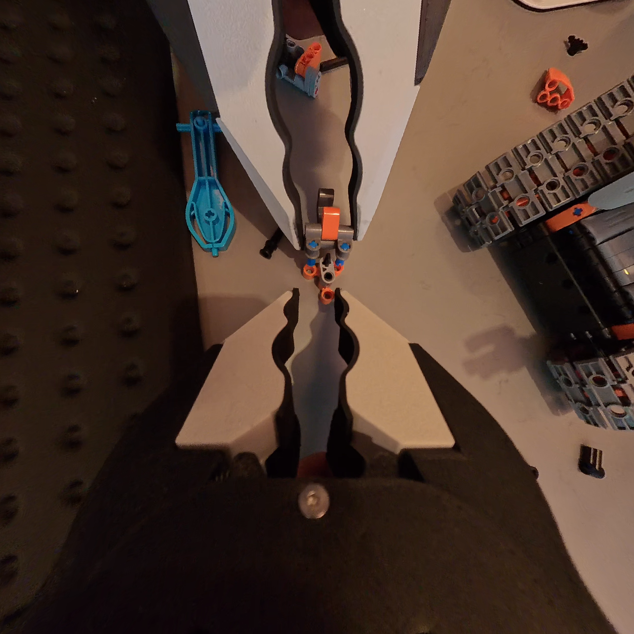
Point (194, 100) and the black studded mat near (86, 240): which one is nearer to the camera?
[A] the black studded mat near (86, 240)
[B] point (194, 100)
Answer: A
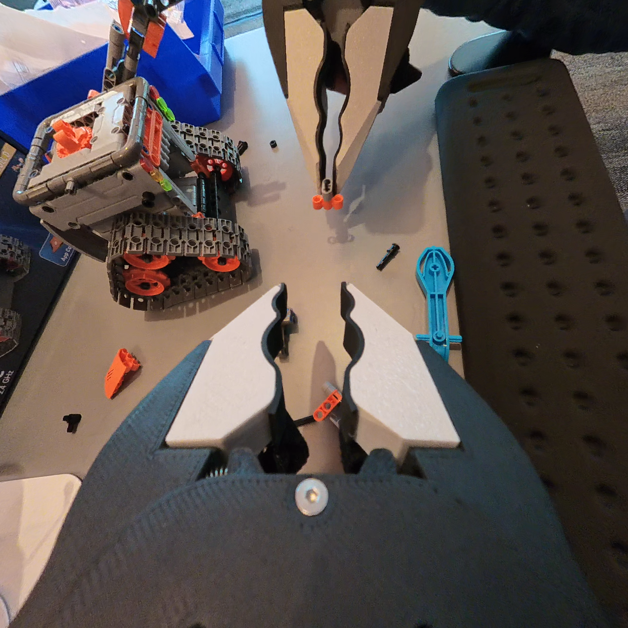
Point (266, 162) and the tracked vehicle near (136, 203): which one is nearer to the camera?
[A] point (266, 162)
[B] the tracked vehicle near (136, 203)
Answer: B
